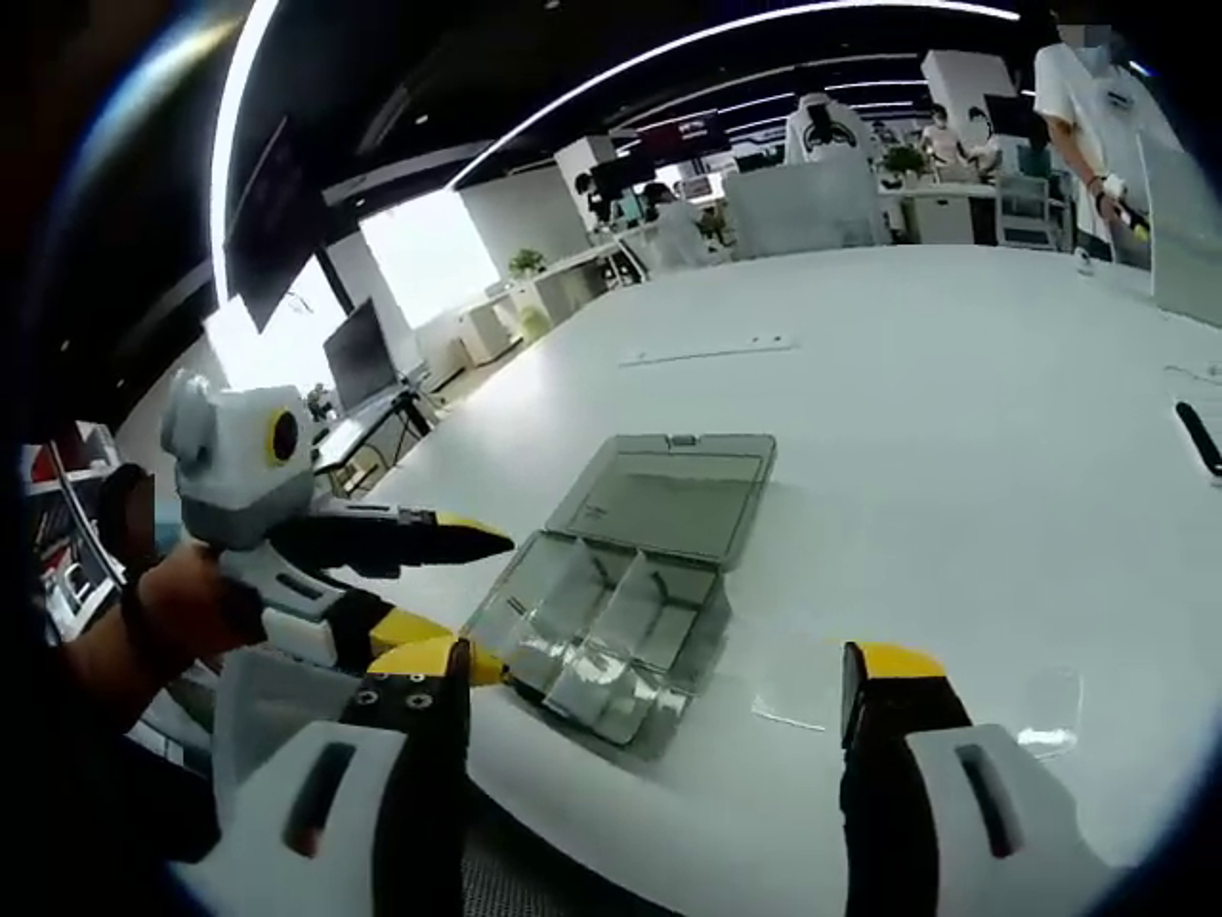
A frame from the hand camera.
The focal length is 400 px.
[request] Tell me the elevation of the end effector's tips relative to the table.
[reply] Roughly 11.3 centimetres.
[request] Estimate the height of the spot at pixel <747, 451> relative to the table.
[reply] Roughly 4.0 centimetres.
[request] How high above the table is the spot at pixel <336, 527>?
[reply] Roughly 17.0 centimetres.
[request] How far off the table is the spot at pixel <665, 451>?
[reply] Roughly 3.8 centimetres.
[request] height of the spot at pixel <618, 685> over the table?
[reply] Roughly 0.0 centimetres.
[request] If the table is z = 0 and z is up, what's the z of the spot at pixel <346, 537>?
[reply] Roughly 16.3 centimetres.
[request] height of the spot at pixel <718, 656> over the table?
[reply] Roughly 0.0 centimetres.
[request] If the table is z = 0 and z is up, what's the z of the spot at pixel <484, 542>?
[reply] Roughly 10.9 centimetres.
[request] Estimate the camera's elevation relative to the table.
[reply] Roughly 22.9 centimetres.
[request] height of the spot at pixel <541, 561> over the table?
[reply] Roughly 2.7 centimetres.
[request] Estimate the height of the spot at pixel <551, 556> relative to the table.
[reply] Roughly 2.5 centimetres.
